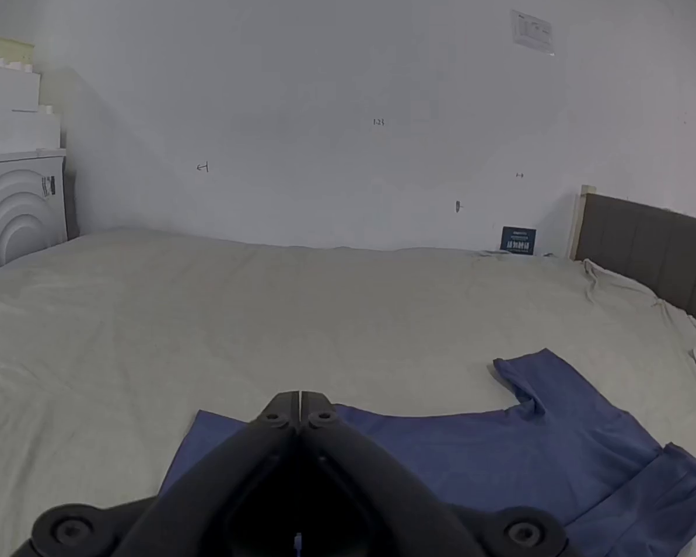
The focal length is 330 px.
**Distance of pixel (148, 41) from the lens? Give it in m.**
Approx. 0.886 m

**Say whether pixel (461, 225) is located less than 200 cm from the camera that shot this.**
Yes

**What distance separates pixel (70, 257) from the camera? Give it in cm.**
Approx. 70.3 cm

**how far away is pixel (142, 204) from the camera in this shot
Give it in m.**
Approx. 1.109 m

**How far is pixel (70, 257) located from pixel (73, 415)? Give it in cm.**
Approx. 66.7 cm

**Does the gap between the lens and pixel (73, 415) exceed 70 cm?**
No

